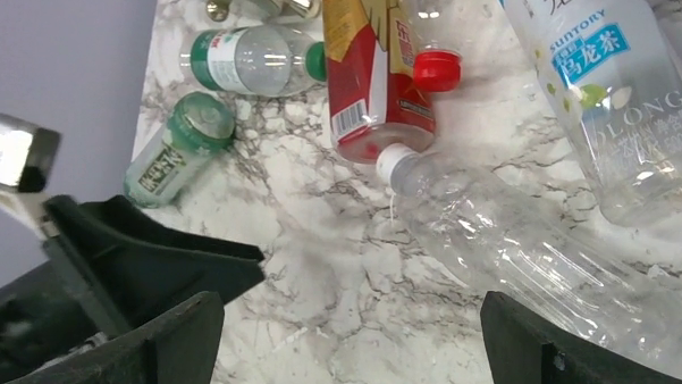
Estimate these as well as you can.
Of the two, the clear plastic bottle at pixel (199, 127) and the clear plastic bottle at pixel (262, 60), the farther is the clear plastic bottle at pixel (199, 127).
